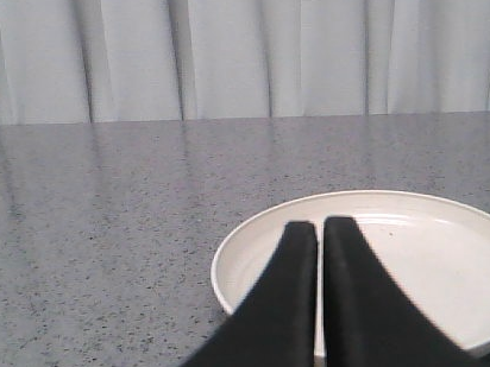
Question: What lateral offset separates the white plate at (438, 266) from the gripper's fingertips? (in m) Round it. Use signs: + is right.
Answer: 0.08

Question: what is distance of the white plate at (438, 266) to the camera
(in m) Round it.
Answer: 0.38

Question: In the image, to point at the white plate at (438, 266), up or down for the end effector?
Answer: down

